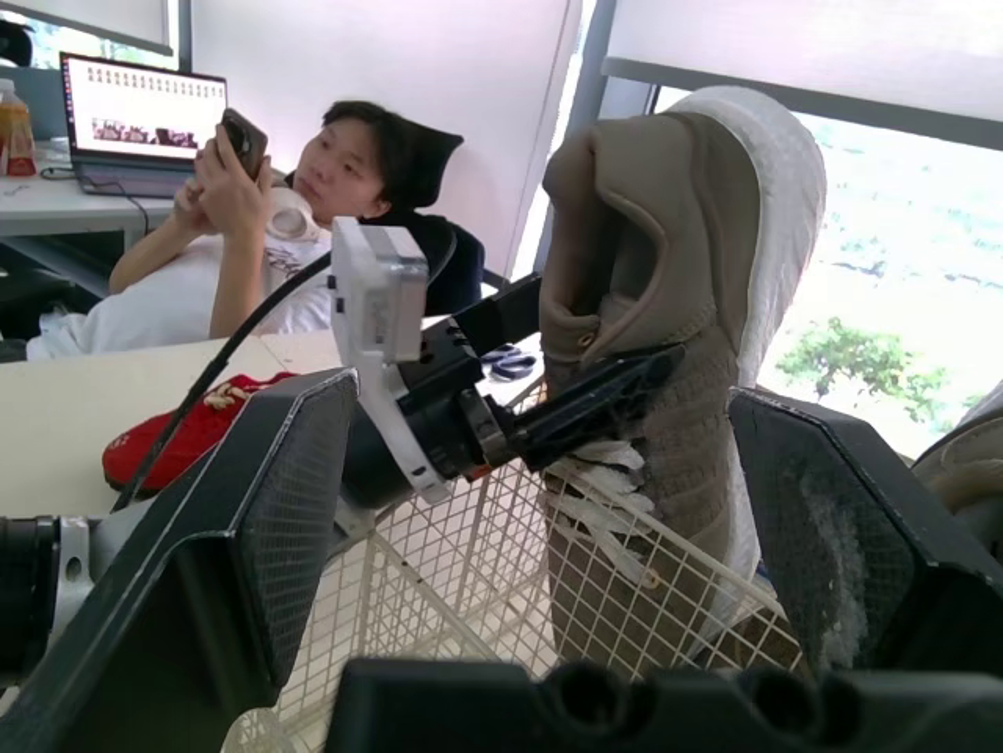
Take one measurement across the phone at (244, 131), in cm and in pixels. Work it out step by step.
True span: about 8.3 cm
Edge pixels: (233, 109), (261, 165)
Span in pixels = sqrt((261 - 233)^2 + (165 - 109)^2) = 63 px
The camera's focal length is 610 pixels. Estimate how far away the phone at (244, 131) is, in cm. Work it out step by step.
Distance from the camera = focal length * true span / span in pixels = 610 * 8.3 / 63 = 80.4 cm
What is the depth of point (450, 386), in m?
0.218
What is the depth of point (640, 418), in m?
0.229
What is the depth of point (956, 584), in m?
0.058
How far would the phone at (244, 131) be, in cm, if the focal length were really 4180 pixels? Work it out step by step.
Distance from the camera = focal length * true span / span in pixels = 4180 * 8.3 / 63 = 550.7 cm
